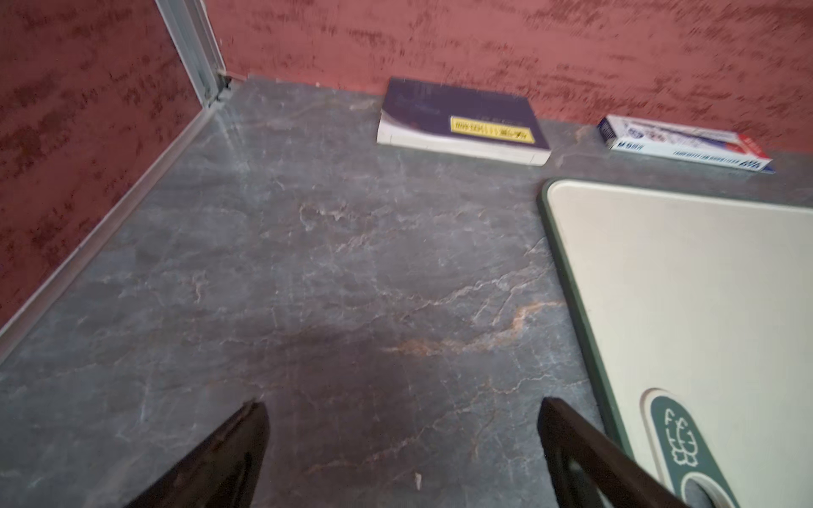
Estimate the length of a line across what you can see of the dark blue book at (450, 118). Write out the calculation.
True span ≈ 18.2 cm
Edge pixels: (382, 109), (541, 132)
Span in the image = sqrt((541 - 382)^2 + (132 - 109)^2) = 161 px
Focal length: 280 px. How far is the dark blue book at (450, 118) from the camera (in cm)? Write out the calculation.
Distance from the camera = focal length * true span / span in the image = 280 * 18.2 / 161 = 31.7 cm
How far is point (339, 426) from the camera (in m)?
0.158
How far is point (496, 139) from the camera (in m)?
0.306
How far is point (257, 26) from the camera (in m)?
0.348
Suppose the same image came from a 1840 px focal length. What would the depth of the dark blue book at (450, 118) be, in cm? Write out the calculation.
Distance from the camera = focal length * true span / span in the image = 1840 * 18.2 / 161 = 208.0 cm
